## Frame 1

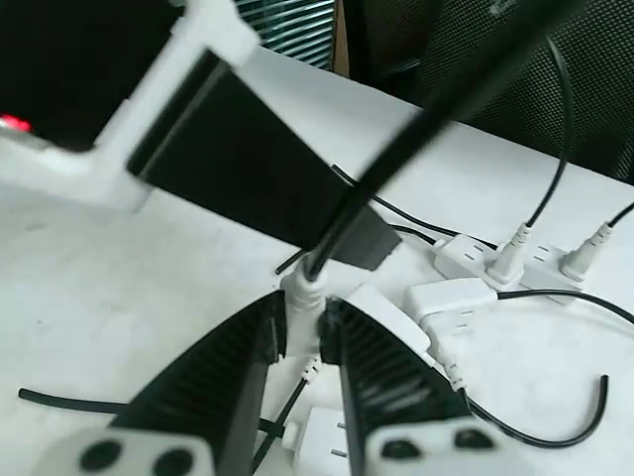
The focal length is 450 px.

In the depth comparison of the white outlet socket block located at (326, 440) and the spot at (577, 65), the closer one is the white outlet socket block located at (326, 440).
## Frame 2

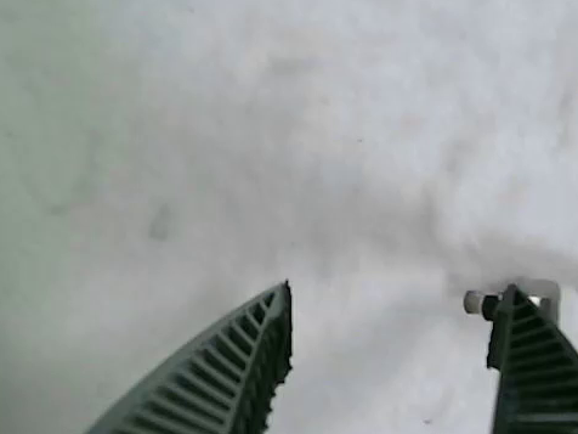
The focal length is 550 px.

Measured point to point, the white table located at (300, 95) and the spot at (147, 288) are 0.064 m apart.
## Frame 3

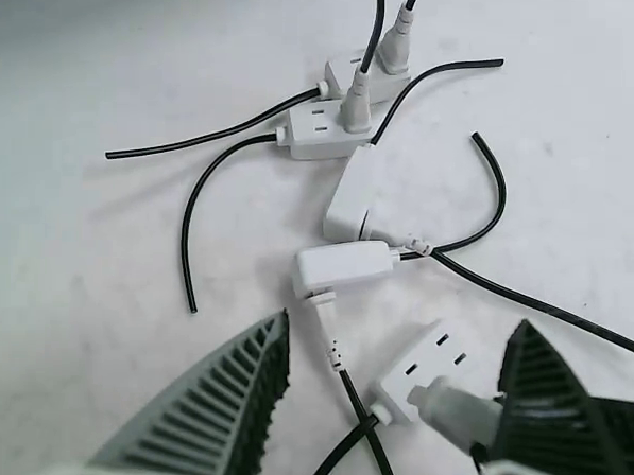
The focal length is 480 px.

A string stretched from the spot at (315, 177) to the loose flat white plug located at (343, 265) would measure 0.072 m.
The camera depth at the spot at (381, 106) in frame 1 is 0.465 m.
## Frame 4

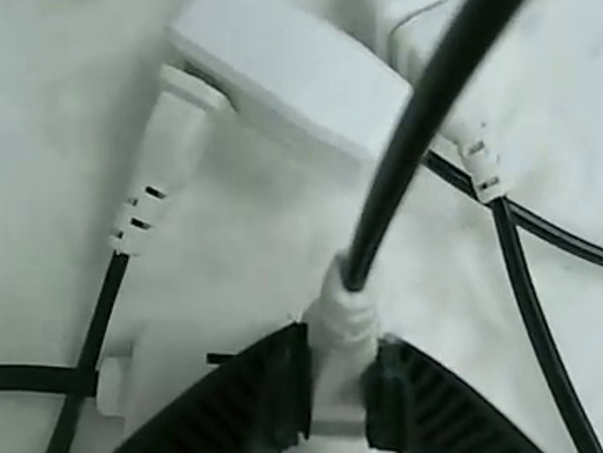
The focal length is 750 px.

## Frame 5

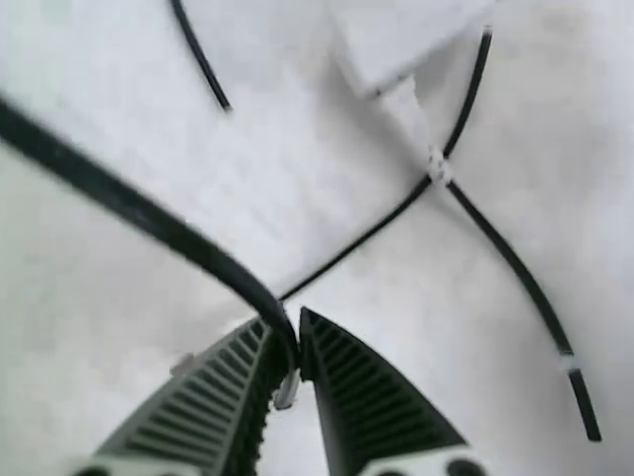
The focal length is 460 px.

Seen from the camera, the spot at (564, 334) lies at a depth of 0.187 m.
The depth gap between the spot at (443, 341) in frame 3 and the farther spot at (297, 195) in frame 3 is 0.048 m.
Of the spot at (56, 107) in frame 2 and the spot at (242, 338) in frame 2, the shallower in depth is the spot at (242, 338) in frame 2.
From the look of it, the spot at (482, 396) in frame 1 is 0.236 m from the camera.
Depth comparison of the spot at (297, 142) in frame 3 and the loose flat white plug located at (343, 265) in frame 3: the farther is the spot at (297, 142) in frame 3.
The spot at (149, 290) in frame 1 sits 0.266 m from the camera.
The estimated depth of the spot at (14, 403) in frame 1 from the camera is 0.211 m.
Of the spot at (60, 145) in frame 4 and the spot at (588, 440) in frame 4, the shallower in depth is the spot at (588, 440) in frame 4.
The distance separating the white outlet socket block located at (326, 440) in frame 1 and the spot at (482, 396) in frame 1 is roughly 0.092 m.
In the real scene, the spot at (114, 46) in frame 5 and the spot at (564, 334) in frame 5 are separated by 0.207 m, point to point.
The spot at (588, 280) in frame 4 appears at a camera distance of 0.170 m.
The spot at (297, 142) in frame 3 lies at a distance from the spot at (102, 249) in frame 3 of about 0.123 m.
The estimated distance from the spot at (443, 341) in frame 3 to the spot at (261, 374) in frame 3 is 0.151 m.
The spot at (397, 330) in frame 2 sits 0.141 m from the camera.
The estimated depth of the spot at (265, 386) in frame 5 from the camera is 0.100 m.
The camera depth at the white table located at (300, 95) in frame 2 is 0.135 m.
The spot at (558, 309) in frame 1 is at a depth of 0.284 m.
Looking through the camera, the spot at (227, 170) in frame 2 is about 0.140 m away.
